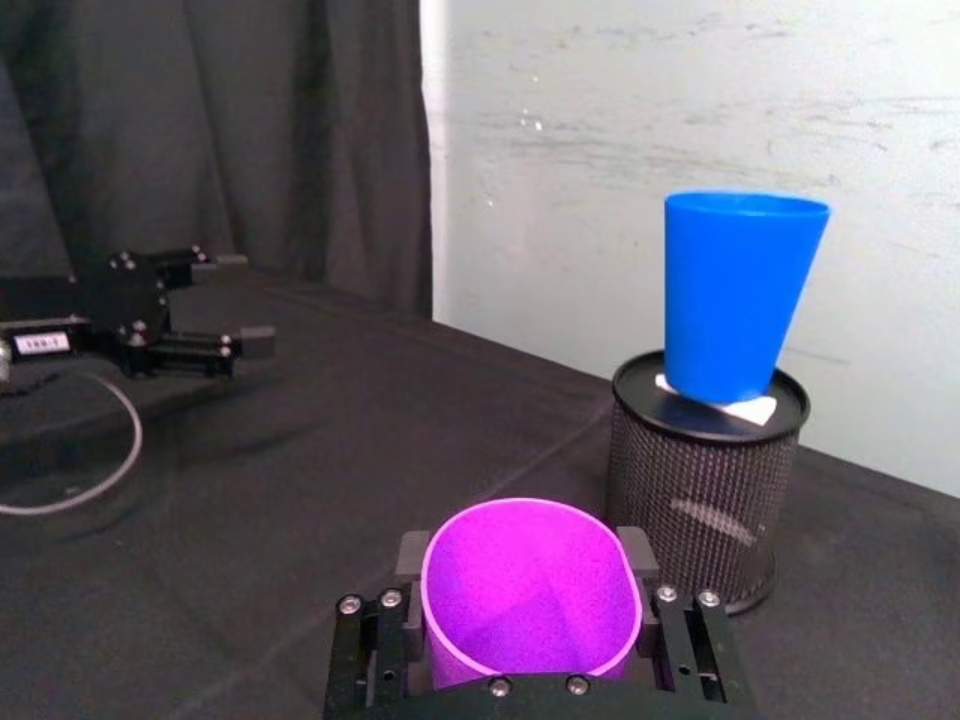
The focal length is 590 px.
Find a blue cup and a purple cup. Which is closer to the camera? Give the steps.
Blue cup: at (741, 248), depth ≈ 21.6 cm
Purple cup: at (528, 588), depth ≈ 16.7 cm
Compare the depths: 16.7 < 21.6
Closer: purple cup
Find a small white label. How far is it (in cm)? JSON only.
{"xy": [45, 344], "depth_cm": 29.7}
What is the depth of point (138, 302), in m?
0.32
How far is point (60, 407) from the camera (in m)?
0.45
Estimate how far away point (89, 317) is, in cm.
30.2
